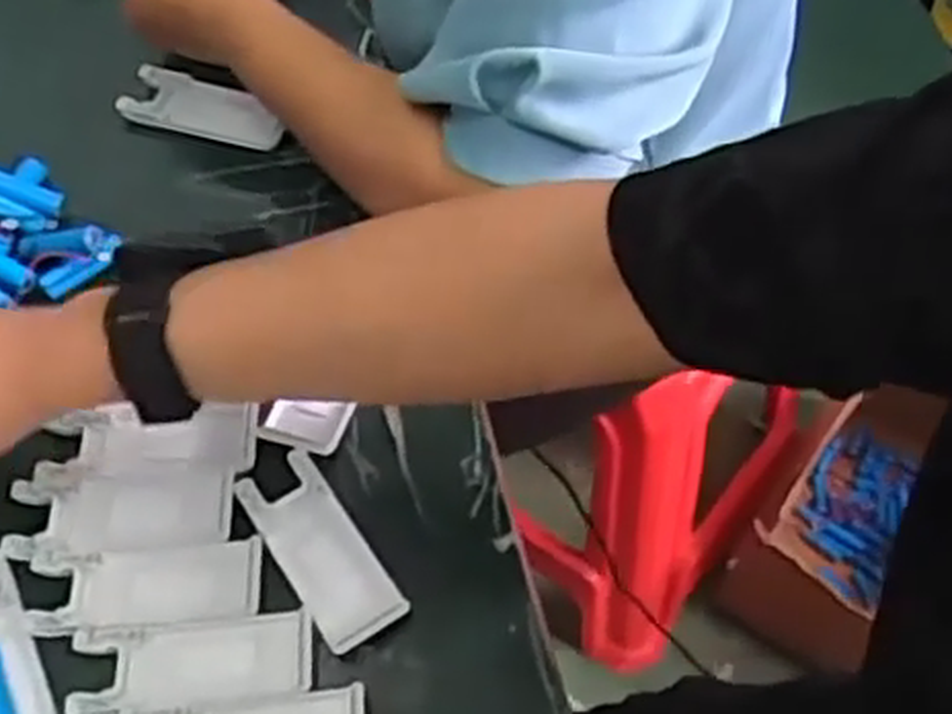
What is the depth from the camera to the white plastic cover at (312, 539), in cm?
55.5
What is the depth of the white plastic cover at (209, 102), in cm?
72.0
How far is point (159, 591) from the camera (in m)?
0.543
